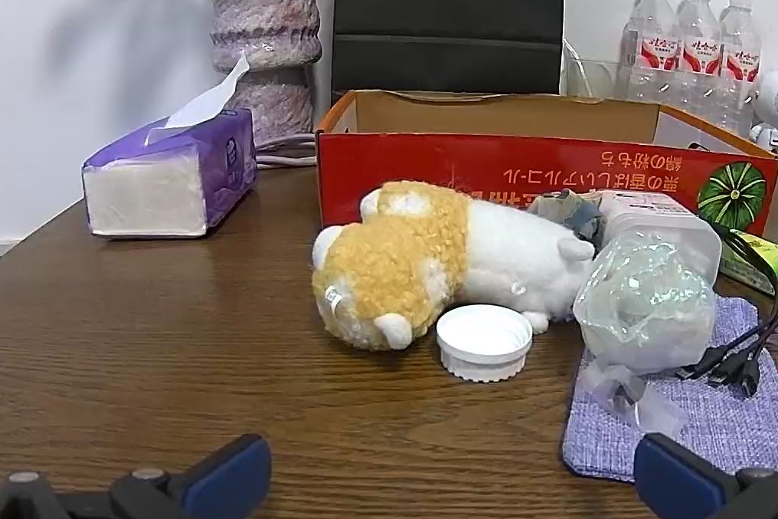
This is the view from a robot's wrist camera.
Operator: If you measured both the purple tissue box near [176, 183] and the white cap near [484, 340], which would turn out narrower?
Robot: white cap
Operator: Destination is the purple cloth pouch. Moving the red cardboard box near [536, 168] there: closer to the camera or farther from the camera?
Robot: closer
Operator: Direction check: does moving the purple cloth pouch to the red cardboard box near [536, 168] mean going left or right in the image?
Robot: left
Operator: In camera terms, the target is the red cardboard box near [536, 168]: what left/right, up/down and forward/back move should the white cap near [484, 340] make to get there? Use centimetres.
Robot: right 4.1, up 10.4, forward 12.5
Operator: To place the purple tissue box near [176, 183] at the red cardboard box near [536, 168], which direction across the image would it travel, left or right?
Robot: right
